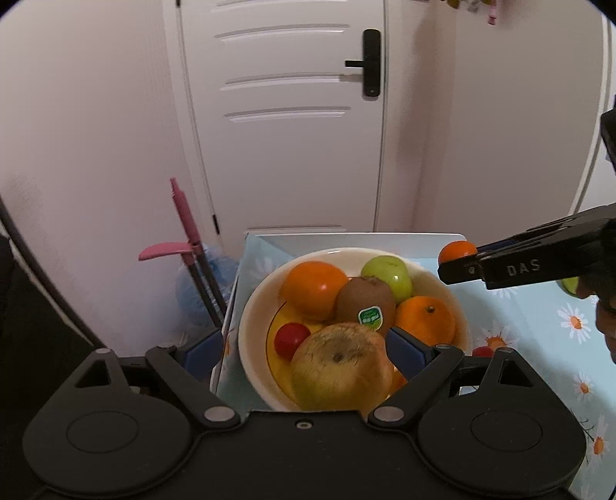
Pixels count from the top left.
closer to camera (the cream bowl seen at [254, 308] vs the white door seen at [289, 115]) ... the cream bowl
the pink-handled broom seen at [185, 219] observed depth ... 414 millimeters
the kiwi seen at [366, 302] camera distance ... 217 millimeters
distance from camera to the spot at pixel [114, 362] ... 78 millimeters
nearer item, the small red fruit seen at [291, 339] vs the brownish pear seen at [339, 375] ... the brownish pear
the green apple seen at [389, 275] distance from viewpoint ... 251 millimeters
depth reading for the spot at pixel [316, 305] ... 242 millimeters
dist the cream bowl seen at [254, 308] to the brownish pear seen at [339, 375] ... 114 millimeters
